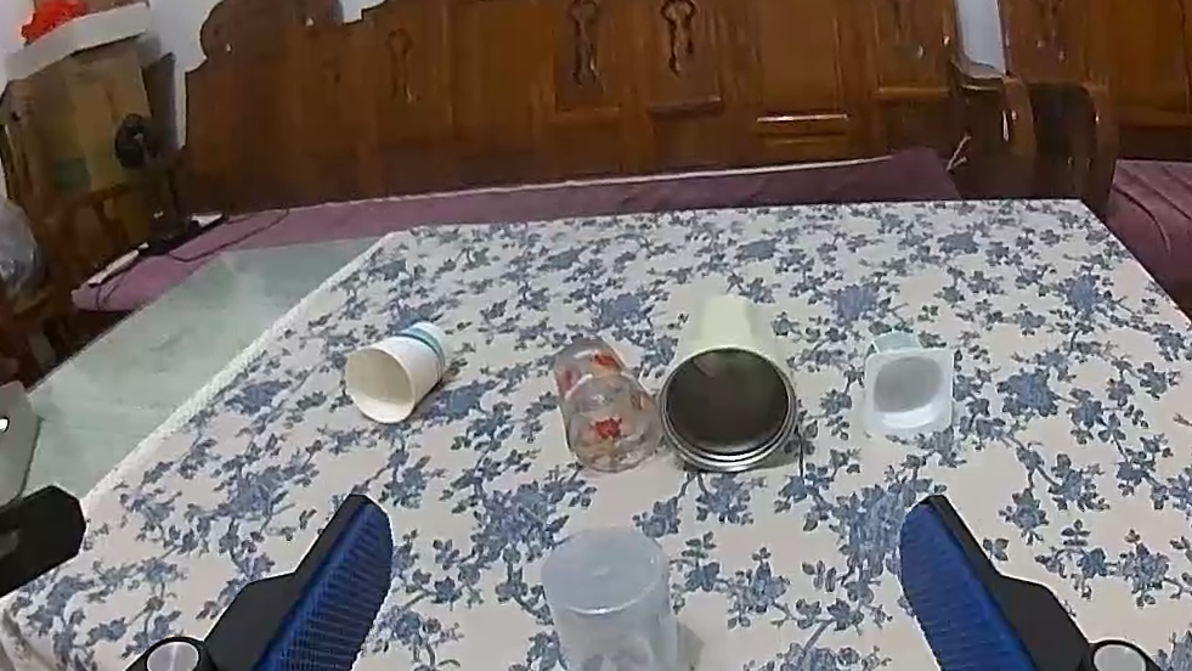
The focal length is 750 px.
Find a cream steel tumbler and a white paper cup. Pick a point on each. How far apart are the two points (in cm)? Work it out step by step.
Cream steel tumbler: at (727, 387), depth ≈ 49.7 cm
White paper cup: at (396, 371), depth ≈ 58.6 cm
Gap in the image plane ≈ 25.7 cm
Depth gap = 58.6 − 49.7 = 8.9 cm
Total distance = √(gap in the image plane² + depth gap²) = √(25.7² + 8.9²) = 27.2 cm
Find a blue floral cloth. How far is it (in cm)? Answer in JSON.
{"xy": [1137, 526], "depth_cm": 36.9}
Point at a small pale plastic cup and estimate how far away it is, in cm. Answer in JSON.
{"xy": [909, 387], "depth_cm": 48.7}
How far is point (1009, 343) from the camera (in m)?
0.583
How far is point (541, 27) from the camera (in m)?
1.612
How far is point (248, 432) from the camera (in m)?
0.606
